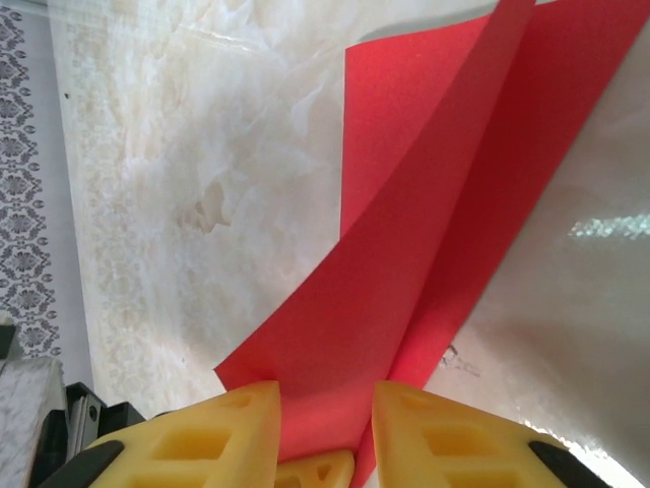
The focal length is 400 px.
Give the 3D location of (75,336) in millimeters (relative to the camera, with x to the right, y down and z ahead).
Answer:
(-393, 138, 623)

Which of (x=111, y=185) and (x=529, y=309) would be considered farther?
(x=111, y=185)

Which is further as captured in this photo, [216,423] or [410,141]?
[410,141]

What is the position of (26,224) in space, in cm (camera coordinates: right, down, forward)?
(-44.9, -3.6, 59.5)

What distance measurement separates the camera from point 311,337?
0.302ft

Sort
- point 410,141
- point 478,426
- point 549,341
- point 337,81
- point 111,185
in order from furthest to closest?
point 111,185, point 337,81, point 410,141, point 549,341, point 478,426

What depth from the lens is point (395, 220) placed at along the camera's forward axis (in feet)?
0.28

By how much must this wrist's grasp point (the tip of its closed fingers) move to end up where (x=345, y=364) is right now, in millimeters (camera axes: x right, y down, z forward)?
(4, -7, 5)

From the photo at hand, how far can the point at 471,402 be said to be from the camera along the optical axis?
0.364 feet

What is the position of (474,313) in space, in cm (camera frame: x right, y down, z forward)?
(4.0, 1.8, 10.8)

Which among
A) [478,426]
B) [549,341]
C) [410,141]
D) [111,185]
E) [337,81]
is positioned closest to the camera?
[478,426]

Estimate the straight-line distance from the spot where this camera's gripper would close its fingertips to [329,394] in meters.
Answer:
0.009

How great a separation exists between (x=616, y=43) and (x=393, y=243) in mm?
59

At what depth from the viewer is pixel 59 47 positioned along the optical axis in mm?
550

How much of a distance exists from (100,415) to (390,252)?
0.14 m

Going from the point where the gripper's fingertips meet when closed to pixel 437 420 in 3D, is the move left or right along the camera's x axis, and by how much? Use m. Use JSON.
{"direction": "right", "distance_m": 0.019}

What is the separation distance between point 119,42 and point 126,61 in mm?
25

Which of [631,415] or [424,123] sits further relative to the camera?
[424,123]

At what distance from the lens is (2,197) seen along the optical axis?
580 millimetres

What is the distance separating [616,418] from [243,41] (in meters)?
0.19

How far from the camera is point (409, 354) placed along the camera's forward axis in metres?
0.12

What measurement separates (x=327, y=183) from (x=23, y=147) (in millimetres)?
650

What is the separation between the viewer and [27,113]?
599mm

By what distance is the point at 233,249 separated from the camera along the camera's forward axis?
0.21 metres

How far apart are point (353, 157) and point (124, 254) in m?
0.33

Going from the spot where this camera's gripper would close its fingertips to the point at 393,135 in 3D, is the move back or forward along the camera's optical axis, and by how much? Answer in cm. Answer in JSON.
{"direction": "forward", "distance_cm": 2.6}

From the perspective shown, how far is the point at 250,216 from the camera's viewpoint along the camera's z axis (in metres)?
0.19
